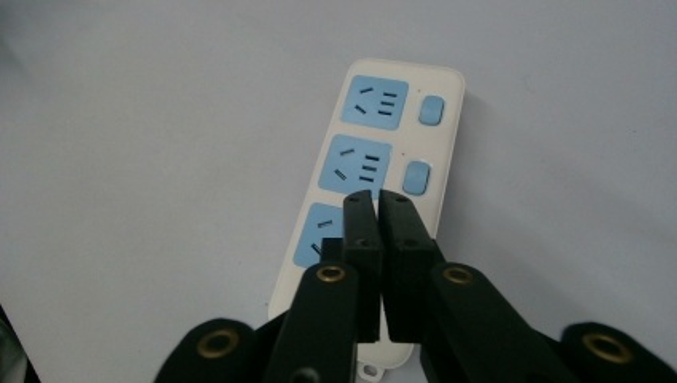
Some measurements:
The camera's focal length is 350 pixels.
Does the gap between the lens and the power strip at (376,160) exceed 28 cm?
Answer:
no
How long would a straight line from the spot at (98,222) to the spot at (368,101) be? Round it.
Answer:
20 cm
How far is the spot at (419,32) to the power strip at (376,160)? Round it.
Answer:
12 cm
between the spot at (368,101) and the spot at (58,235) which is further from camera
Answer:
the spot at (58,235)
